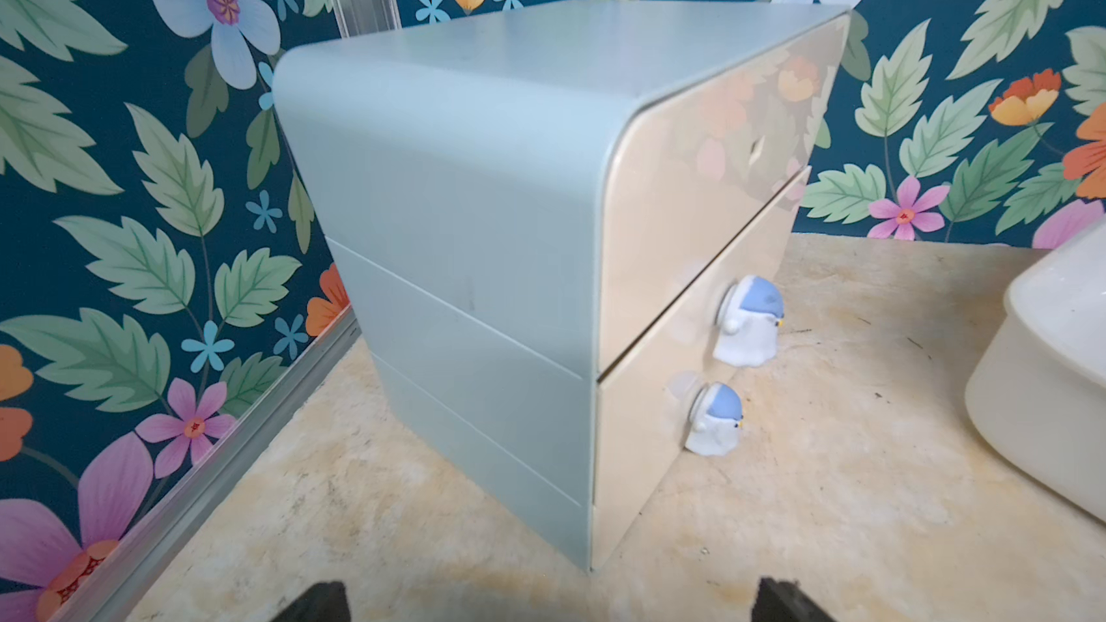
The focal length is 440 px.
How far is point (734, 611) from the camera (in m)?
0.172
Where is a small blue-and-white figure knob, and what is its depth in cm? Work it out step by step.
Location: (716, 417)
Edge pixels: (710, 455), (721, 384)
Apparent size = sqrt((721 - 710)^2 + (455 - 384)^2) = 72 px
Real size ≈ 3.2 cm
Depth = focal length * real size / apparent size = 440 * 3.2 / 72 = 19.6 cm
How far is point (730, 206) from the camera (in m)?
0.140
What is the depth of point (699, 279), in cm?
13.9
